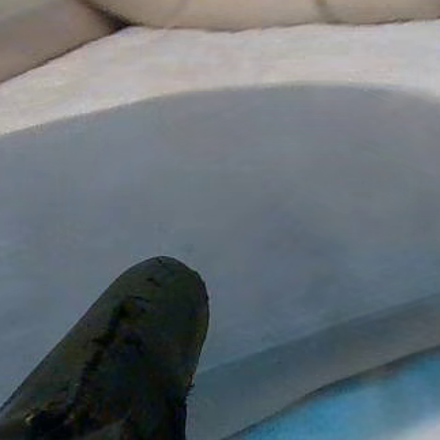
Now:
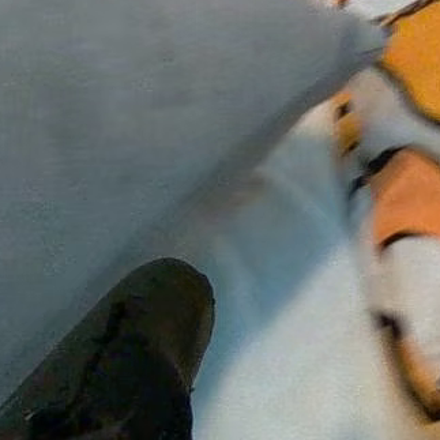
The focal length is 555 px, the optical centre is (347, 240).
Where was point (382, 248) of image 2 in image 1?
out of view
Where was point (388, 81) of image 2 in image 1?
out of view
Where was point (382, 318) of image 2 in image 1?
out of view
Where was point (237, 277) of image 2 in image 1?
out of view
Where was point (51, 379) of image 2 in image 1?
on the gripper
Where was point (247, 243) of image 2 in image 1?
out of view
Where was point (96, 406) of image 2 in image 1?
on the gripper
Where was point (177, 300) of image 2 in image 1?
on the gripper
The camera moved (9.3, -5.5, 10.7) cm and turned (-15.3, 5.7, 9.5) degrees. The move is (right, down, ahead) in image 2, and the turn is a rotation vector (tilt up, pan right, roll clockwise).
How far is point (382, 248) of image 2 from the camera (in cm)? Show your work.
In image 1: out of view, so can't triangulate
Estimated depth ≈ 23.3 cm
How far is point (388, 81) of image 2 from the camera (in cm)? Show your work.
In image 1: out of view, so can't triangulate
Estimated depth ≈ 28.3 cm
